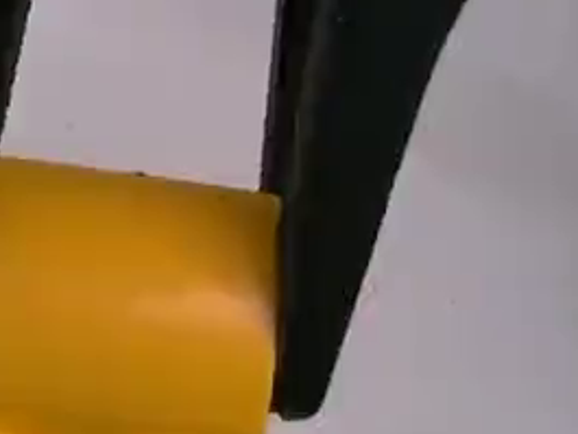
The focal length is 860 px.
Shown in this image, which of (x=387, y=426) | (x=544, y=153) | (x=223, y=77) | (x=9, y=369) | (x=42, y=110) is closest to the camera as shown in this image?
(x=9, y=369)

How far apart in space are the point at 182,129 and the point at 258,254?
31.9 centimetres

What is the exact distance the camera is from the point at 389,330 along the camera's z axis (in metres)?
0.364

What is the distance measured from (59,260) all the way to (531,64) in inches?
19.41

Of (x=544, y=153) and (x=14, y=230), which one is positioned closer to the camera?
(x=14, y=230)

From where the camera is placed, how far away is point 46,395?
7.1cm

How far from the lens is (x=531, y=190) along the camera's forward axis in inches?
17.92

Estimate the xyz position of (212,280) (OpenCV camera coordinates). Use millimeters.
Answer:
(-7, 6, 76)

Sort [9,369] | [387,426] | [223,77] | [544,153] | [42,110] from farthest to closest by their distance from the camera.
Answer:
[544,153] > [223,77] > [42,110] > [387,426] > [9,369]

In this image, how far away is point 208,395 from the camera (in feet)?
0.241

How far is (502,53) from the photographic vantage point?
1.727 ft

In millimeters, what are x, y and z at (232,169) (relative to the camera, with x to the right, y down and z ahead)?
(-27, -22, 388)

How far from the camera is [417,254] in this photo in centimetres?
39.8

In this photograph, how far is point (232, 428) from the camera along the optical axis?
7.4 cm

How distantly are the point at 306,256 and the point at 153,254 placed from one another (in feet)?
0.045

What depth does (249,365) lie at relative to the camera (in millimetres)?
74

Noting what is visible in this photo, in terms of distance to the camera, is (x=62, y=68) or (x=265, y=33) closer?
(x=62, y=68)

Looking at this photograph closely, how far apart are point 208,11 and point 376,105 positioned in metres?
0.397

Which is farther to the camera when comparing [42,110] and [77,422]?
[42,110]

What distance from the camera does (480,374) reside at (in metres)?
0.368

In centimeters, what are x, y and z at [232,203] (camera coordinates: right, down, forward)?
(-0.6, -0.1, 8.4)
